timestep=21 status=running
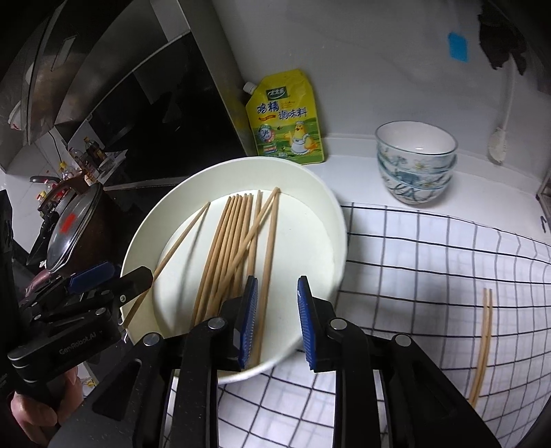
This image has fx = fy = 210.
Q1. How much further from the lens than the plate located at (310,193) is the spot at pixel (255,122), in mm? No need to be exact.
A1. About 87 millimeters.

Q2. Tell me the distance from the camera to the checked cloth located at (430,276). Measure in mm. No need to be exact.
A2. Around 204 millimeters.

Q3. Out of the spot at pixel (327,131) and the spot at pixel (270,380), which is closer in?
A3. The spot at pixel (270,380), I think.

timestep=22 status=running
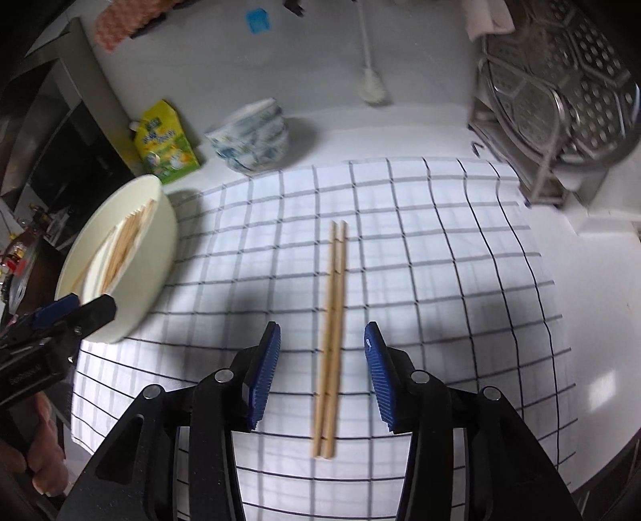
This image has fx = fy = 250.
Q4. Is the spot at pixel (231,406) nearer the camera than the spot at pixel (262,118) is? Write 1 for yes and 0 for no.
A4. 1

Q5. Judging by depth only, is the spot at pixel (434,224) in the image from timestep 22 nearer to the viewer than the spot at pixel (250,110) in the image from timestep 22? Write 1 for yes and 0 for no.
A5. 1

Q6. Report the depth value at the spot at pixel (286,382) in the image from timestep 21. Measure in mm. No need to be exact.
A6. Maybe 186 millimeters.

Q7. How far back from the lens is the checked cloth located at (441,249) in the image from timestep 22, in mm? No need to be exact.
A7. Approximately 233 millimeters.

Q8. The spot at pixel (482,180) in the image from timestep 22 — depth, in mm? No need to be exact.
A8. I'd say 239 millimeters.

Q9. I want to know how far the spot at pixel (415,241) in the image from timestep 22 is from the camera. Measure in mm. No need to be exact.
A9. Approximately 244 millimeters.

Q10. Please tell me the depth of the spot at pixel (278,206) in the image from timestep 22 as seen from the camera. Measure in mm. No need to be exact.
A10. It's about 304 millimeters away.

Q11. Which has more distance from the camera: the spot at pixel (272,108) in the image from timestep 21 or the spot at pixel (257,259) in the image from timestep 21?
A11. The spot at pixel (272,108) in the image from timestep 21 is more distant.

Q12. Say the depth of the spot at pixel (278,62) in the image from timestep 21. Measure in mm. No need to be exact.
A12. 260 millimeters.

